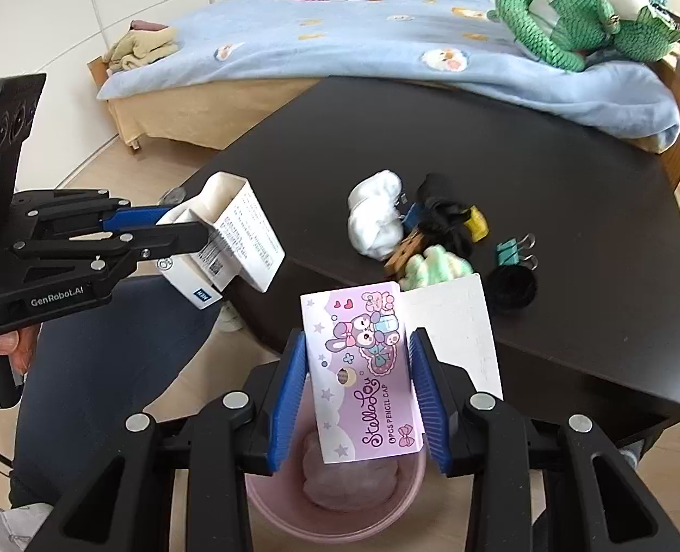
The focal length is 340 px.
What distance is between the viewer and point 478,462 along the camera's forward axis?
64 millimetres

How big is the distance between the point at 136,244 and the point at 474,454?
0.16 metres

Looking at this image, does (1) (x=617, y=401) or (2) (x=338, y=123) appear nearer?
(1) (x=617, y=401)

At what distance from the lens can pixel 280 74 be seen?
1.935 feet

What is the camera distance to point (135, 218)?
16.7 centimetres

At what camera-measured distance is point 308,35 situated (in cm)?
59.7

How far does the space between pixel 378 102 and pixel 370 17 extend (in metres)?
0.66

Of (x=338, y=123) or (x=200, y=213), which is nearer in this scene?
(x=200, y=213)

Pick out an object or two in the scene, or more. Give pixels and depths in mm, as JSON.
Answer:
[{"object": "pink pencil-cap package", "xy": [362, 371], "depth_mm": 115}]

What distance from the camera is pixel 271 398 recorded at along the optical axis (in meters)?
0.08

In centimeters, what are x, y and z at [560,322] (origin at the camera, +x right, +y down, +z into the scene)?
(15.7, 3.6, 20.2)

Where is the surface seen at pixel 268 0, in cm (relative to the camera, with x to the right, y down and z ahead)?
(-38.5, -137.8, 123.9)

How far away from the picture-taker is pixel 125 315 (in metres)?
0.33

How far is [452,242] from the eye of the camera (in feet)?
0.74

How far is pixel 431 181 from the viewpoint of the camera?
0.26 m

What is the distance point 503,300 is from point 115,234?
0.777 feet

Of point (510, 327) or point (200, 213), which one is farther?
point (510, 327)

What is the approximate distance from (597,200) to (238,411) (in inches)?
14.47
